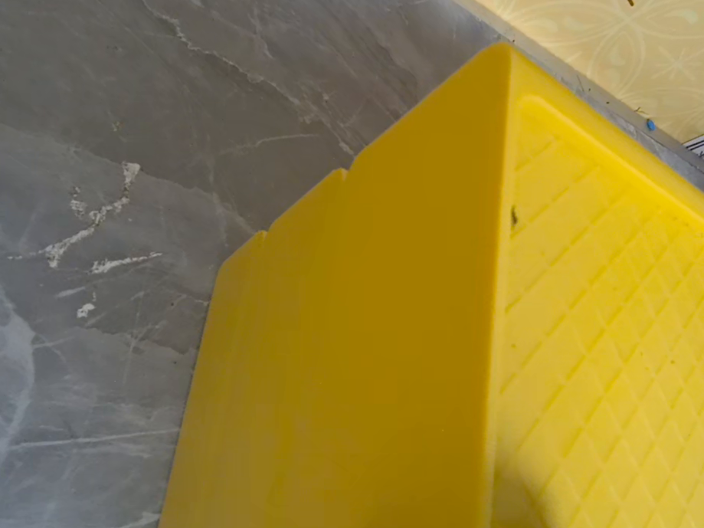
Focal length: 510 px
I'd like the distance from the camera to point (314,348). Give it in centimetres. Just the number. 13.7
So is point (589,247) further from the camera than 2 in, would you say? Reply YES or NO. YES
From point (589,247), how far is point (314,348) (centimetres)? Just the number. 7.3
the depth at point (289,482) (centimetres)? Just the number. 12.5
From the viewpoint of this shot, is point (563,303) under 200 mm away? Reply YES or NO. YES
